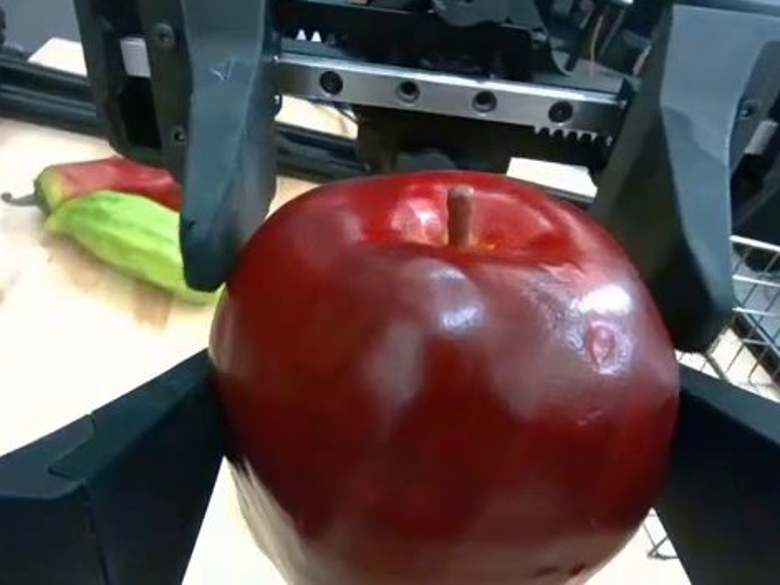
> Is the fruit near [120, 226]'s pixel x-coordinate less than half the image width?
Yes.
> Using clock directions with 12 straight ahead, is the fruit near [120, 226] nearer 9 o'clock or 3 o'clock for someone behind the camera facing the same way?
9 o'clock.
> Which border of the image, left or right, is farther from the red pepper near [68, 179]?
Right.
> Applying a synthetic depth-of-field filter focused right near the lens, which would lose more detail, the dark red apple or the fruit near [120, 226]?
The fruit.
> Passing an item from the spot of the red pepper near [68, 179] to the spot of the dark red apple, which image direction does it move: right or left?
Right.
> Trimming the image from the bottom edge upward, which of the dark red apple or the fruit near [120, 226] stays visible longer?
The fruit.
